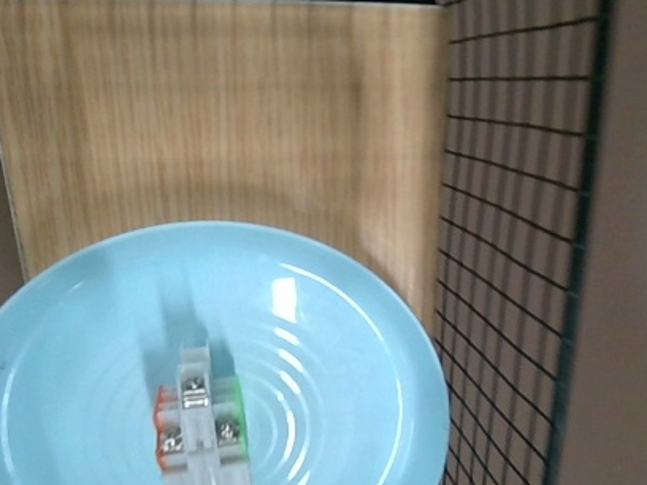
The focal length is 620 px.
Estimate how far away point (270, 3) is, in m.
0.201
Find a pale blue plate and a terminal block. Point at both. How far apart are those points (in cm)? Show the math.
Pale blue plate: pixel (48, 441), depth ~ 23.0 cm
Terminal block: pixel (199, 419), depth ~ 21.0 cm
Gap in the image plane ~ 6.4 cm
Depth gap = 23.0 - 21.0 = 2.0 cm
Distance = sqrt(gap in the image plane**2 + depth gap**2) = sqrt(6.4**2 + 2.0**2) = 6.7 cm
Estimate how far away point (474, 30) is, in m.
0.206
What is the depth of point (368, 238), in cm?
23.8
